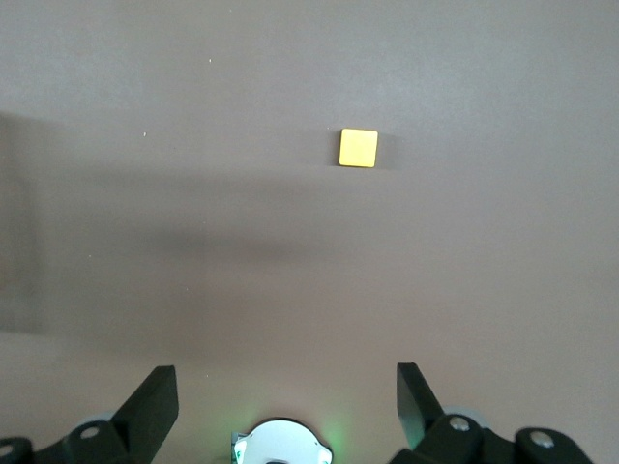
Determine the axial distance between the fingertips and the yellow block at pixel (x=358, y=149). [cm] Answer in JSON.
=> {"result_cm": 38.7}
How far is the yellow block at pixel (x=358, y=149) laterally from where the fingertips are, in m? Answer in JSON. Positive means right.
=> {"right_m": 0.081}
